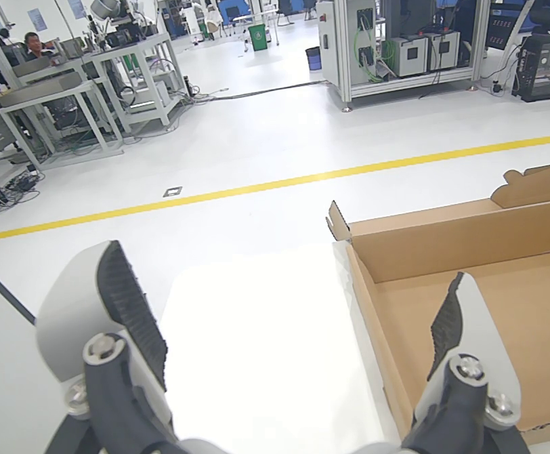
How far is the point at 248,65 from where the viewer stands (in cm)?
519.3

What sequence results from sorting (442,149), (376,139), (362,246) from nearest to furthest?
(362,246), (442,149), (376,139)

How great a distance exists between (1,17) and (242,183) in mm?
3646

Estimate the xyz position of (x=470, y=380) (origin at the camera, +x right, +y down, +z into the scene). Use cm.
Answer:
(4.8, 3.8, 7.4)

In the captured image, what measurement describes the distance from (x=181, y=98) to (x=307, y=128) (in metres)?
1.94

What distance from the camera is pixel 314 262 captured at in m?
0.45

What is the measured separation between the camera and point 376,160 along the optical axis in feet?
7.13

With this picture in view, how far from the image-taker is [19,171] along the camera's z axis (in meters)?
3.49

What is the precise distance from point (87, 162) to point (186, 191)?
161.4cm

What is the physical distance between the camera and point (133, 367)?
0.253 feet

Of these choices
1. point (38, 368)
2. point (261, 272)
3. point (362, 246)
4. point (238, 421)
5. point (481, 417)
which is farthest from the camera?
point (38, 368)

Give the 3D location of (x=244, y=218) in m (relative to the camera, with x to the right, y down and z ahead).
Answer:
(-0.175, -0.048, 1.926)

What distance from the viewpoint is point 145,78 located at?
3.43 meters

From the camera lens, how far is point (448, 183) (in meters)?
1.81

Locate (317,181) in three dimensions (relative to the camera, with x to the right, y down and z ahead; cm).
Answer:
(27.1, -28.5, 209.2)

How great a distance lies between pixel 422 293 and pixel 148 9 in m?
5.09

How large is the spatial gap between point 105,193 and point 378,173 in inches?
81.89

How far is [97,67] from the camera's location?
3.33 m

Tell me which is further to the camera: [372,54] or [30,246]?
[372,54]

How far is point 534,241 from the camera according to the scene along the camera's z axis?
37.7 centimetres

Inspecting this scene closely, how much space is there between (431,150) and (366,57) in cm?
125.7

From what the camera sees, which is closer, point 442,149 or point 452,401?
point 452,401

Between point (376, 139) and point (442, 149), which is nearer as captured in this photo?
point (442, 149)
